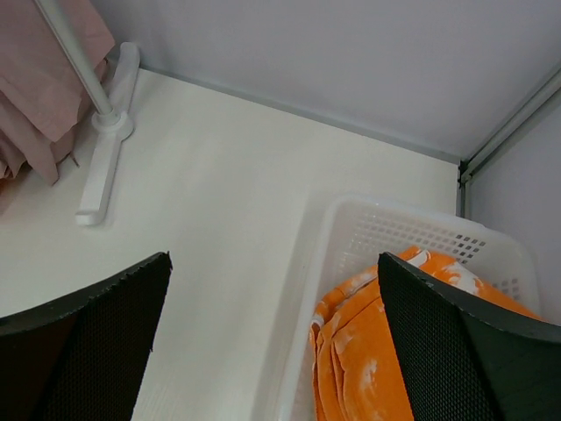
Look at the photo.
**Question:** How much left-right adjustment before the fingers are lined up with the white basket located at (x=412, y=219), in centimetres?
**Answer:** 17.4 centimetres right.

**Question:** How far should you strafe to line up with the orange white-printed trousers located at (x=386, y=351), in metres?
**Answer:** 0.127 metres right.

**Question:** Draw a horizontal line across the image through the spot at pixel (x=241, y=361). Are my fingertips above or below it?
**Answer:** Above.

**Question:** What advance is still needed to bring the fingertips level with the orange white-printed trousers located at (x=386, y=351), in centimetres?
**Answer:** 5.2 centimetres.

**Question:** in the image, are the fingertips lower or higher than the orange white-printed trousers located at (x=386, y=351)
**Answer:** Higher.

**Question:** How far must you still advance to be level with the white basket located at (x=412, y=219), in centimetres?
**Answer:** 19.5 centimetres.

